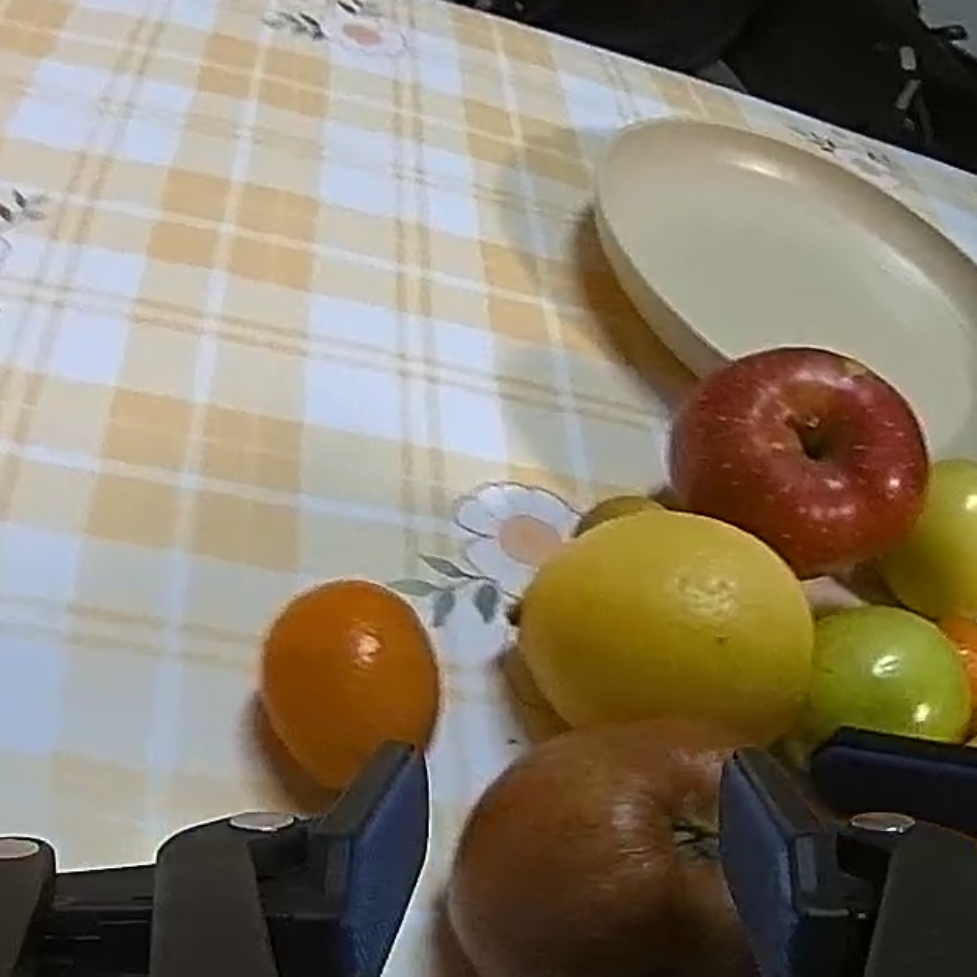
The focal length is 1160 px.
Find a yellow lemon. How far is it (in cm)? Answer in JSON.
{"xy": [656, 612], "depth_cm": 22.8}
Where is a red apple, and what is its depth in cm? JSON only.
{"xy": [803, 451], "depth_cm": 29.0}
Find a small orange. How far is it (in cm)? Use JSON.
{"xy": [354, 682], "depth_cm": 21.1}
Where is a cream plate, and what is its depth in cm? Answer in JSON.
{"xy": [733, 241], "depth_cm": 43.7}
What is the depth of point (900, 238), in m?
0.477
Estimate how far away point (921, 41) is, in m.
1.059
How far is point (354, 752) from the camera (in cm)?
21.0
